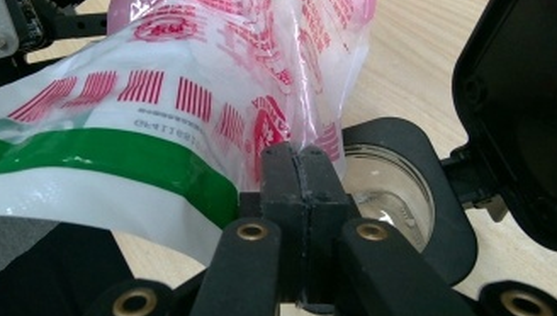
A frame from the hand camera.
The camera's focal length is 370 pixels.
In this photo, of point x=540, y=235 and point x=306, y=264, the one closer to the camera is point x=306, y=264.
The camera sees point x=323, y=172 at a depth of 9.3 cm.
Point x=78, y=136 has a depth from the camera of 9.4 cm.
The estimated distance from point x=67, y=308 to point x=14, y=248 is 92.0 cm.
